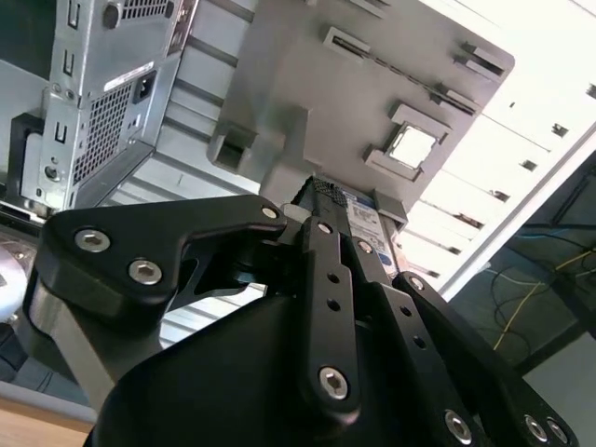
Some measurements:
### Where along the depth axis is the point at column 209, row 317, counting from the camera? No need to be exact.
Along the camera's viewing axis, the point at column 209, row 317 is 50 cm out.

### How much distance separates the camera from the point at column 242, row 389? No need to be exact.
The camera's distance to the point at column 242, row 389 comes out to 7 cm.

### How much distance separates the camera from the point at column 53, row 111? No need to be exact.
Relative to the camera, the point at column 53, row 111 sits at a depth of 19 cm.

